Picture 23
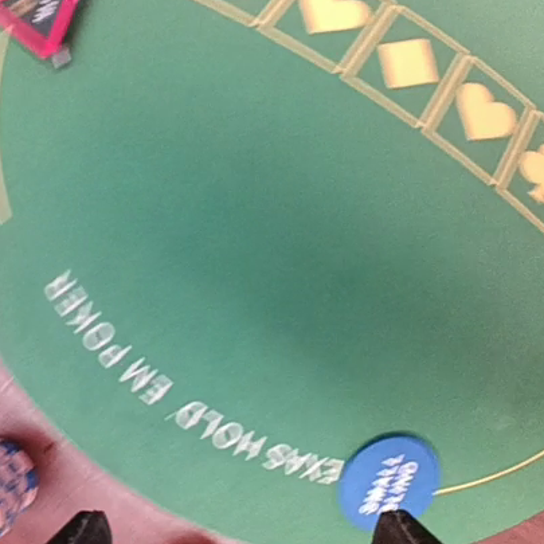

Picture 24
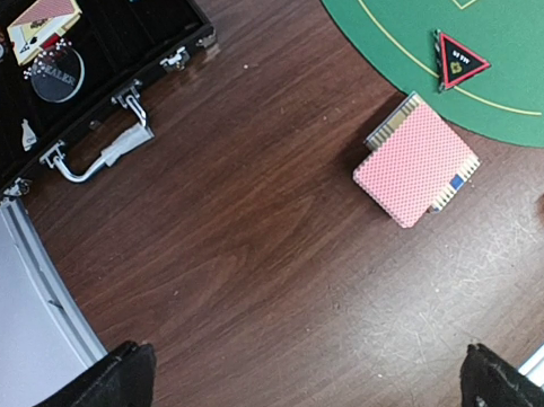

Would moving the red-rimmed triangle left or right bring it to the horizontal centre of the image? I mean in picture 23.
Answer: right
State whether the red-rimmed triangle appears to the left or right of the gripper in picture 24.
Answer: right
